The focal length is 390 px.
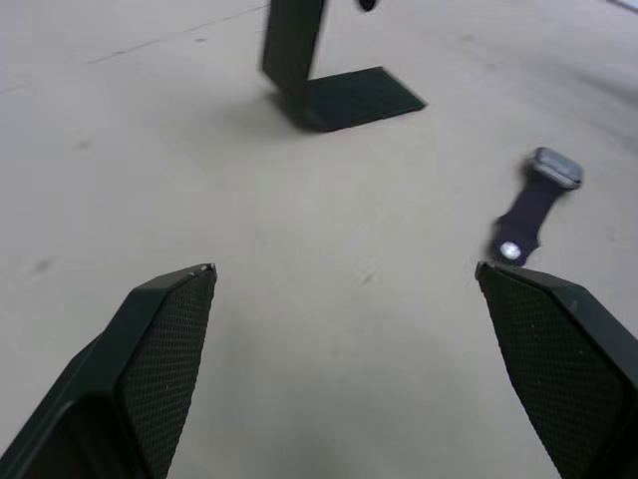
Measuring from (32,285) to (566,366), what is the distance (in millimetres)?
181

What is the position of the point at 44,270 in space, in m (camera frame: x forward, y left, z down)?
(0.162, 0.112, 0.012)

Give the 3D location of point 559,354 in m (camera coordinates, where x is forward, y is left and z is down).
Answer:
(0.069, -0.044, 0.020)

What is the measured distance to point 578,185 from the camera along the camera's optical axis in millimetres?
250

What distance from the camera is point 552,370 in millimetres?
71

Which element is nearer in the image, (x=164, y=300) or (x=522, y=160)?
(x=164, y=300)

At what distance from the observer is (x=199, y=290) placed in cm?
9.2

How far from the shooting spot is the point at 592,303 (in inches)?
2.74

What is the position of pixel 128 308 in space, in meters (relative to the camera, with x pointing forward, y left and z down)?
(0.069, 0.033, 0.012)

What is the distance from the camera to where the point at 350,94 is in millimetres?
285

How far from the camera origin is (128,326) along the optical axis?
6.5 centimetres

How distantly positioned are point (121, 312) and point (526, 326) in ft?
0.26

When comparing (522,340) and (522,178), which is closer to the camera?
(522,340)

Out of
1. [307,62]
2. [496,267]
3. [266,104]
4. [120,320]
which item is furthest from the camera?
[266,104]

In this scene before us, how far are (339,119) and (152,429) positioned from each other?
23.1 centimetres

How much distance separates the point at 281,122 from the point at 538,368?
0.21 m

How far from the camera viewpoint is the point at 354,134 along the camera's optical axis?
26.0 centimetres

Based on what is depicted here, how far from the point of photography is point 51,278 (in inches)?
6.32

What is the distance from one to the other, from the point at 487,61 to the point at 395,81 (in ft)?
0.43

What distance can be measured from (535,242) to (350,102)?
0.15 meters

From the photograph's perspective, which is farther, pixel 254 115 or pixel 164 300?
pixel 254 115

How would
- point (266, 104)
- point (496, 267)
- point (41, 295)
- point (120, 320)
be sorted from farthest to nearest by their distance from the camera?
point (266, 104)
point (41, 295)
point (496, 267)
point (120, 320)

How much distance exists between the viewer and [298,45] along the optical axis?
21.0 centimetres
